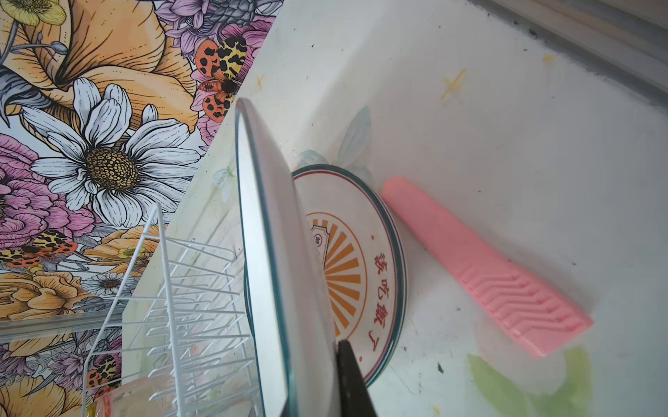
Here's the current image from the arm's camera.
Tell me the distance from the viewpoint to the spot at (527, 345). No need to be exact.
The depth of the spot at (527, 345) is 0.13 m.
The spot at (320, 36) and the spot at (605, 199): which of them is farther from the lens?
Between the spot at (320, 36) and the spot at (605, 199), the object deeper in the scene is the spot at (320, 36).
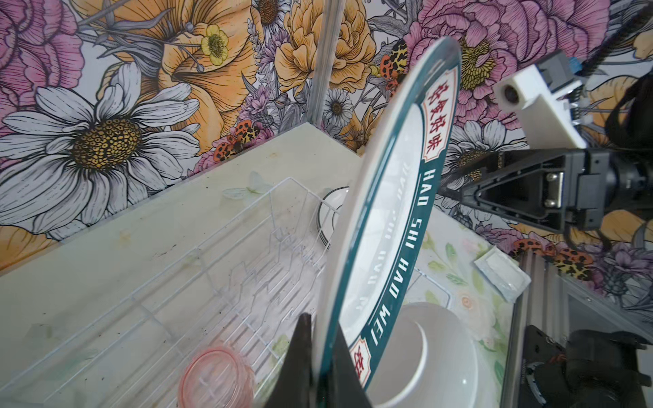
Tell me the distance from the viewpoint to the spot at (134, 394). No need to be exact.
The depth of the spot at (134, 394) is 0.30 m.
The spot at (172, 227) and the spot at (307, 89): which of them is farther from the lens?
Between the spot at (172, 227) and the spot at (307, 89), the object deeper in the scene is the spot at (307, 89).
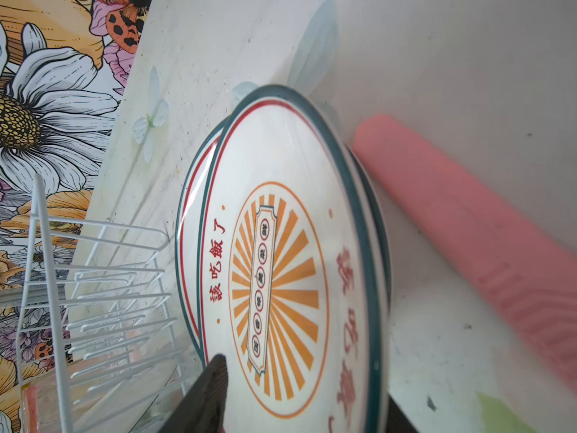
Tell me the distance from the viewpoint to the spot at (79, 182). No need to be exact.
The depth of the spot at (79, 182) is 0.52 m.
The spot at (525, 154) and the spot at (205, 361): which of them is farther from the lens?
Between the spot at (525, 154) and the spot at (205, 361), the object deeper in the scene is the spot at (205, 361).
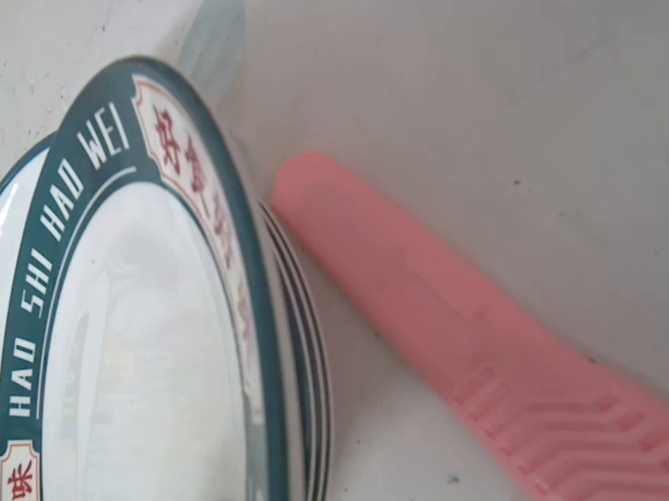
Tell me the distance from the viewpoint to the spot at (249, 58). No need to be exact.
The depth of the spot at (249, 58) is 0.19 m.
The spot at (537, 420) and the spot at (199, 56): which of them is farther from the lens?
Between the spot at (537, 420) and the spot at (199, 56), the object deeper in the scene is the spot at (199, 56).
